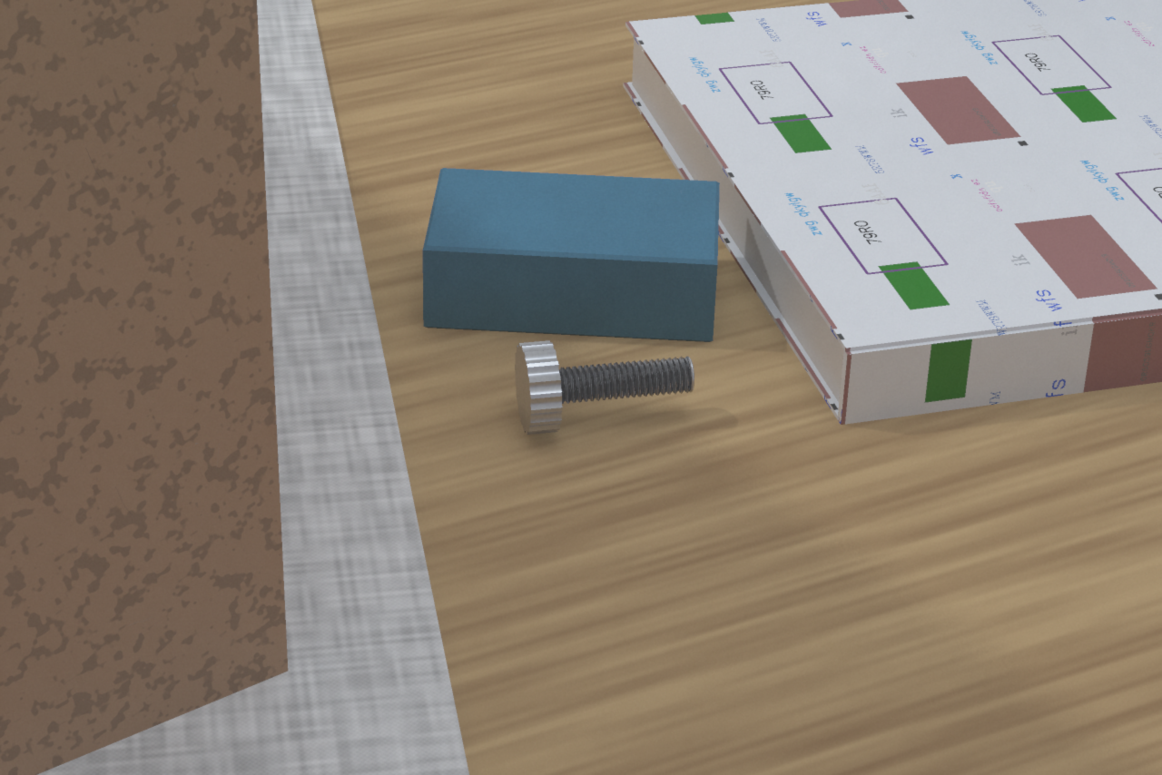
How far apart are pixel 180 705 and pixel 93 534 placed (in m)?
0.045

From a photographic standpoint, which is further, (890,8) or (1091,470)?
(890,8)

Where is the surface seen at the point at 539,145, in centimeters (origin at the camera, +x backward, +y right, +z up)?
(-65.3, -1.0, 6.1)

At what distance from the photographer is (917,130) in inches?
24.59

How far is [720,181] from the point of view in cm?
61.7

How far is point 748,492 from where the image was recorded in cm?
52.6

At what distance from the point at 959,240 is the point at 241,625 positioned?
0.665 ft

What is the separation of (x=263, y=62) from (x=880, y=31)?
163 millimetres

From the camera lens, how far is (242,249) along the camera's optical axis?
420 mm

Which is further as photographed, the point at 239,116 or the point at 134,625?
the point at 134,625

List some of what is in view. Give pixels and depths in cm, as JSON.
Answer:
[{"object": "bolt", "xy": [586, 383], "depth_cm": 53.8}]

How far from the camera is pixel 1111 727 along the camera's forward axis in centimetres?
46.7

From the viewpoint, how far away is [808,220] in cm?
58.5

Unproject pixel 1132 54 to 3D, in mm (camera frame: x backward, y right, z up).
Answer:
(-664, 142, 85)

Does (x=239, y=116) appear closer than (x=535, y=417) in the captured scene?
Yes

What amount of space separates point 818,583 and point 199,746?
0.125m

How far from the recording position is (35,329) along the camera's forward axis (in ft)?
1.322

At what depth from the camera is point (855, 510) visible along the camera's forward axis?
20.54 inches
